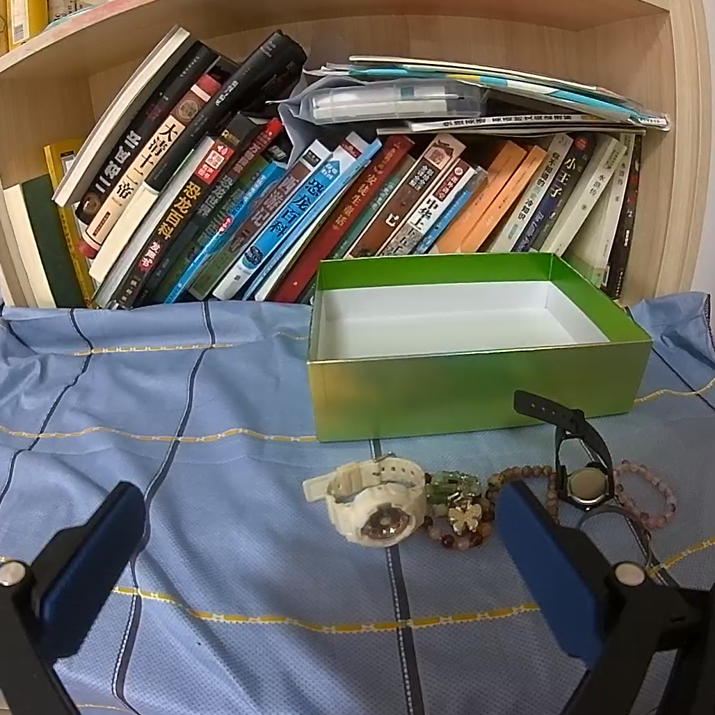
Measured from the camera, the chunky white plastic watch at (375, 499) is 22.9 cm away.
A grasp on the chunky white plastic watch at (375, 499) requires a jaw opening of about 5.8 cm.
The wooden bookshelf at (414, 3) and the blue checked cloth at (251, 637) are 64.4 cm apart.
